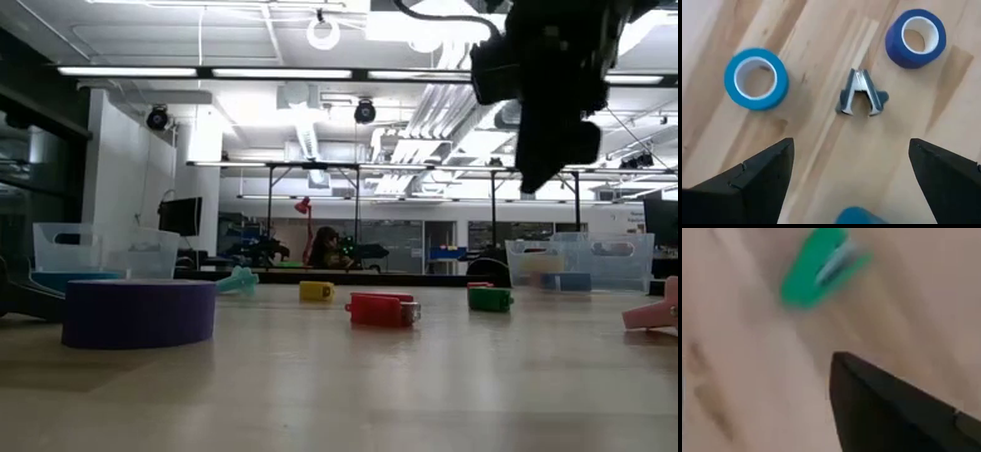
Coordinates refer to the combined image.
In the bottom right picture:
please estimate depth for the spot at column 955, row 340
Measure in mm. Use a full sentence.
In camera coordinates, the spot at column 955, row 340 has a depth of 209 millimeters.
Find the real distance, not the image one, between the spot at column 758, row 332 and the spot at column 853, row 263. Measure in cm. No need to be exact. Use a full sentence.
The estimated distance from the spot at column 853, row 263 to the spot at column 758, row 332 is 5 centimeters.
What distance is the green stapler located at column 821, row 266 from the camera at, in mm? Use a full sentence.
Measured from the camera, the green stapler located at column 821, row 266 is 193 millimeters away.
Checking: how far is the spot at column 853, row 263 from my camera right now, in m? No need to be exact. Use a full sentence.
The estimated depth of the spot at column 853, row 263 from the camera is 0.20 meters.
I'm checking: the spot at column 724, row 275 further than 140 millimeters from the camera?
Yep
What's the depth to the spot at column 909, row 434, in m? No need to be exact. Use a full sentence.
From the lens, the spot at column 909, row 434 is about 0.08 meters away.
